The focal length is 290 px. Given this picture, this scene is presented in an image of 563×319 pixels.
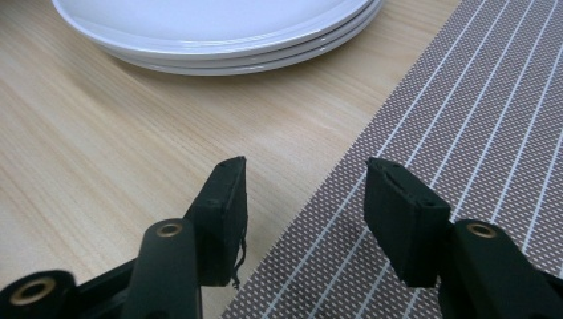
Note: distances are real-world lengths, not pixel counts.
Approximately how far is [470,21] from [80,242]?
0.245 m

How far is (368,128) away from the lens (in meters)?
0.141

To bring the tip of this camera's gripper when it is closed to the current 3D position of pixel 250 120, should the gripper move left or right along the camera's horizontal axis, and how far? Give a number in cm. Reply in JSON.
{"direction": "left", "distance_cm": 2.4}

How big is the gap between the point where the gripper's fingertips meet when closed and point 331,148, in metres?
0.030

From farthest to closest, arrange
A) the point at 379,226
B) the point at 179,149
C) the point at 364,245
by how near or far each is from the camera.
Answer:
the point at 179,149
the point at 364,245
the point at 379,226

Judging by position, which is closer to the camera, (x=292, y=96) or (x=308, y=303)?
(x=308, y=303)

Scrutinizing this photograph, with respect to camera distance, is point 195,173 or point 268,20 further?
point 268,20

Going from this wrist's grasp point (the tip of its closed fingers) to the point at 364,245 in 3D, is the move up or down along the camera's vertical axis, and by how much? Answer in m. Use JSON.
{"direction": "down", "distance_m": 0.027}

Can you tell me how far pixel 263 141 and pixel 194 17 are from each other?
107mm

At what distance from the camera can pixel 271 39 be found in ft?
0.433

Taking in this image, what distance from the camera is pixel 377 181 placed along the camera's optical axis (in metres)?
0.083

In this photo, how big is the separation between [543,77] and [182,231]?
0.198 metres

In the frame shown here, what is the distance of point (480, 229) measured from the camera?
64 millimetres

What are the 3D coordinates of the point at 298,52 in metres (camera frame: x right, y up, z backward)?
(0.008, 0.052, -0.140)

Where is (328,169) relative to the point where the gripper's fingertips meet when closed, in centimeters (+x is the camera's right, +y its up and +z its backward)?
(1.3, 0.2, -1.8)

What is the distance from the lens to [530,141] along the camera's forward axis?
0.441 ft

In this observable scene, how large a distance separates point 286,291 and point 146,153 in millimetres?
90

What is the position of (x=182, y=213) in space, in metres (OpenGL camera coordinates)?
(-0.041, -0.023, -0.121)

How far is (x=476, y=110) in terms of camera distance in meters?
0.145

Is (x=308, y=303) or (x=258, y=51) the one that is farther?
(x=258, y=51)

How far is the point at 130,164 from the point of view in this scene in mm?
135

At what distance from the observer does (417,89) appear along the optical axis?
0.153 m

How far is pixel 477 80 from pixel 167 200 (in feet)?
0.558

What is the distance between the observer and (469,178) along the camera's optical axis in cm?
12.5

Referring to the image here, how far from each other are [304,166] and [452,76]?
101 mm

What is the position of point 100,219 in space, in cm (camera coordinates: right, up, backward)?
(-7.6, -2.6, -12.1)

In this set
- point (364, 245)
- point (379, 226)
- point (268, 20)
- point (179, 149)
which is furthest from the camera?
point (268, 20)
